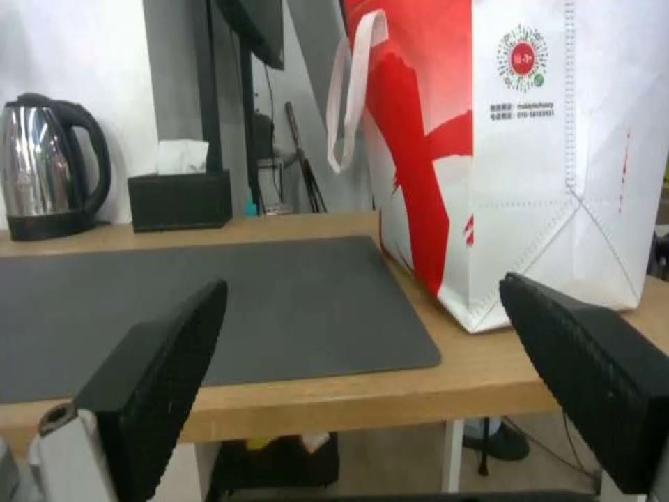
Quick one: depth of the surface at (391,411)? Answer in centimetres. about 23.5 cm
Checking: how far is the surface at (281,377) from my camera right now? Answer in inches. about 10.0 in
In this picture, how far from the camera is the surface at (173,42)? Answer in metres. about 0.855 m
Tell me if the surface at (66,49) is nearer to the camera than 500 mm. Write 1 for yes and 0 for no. 0
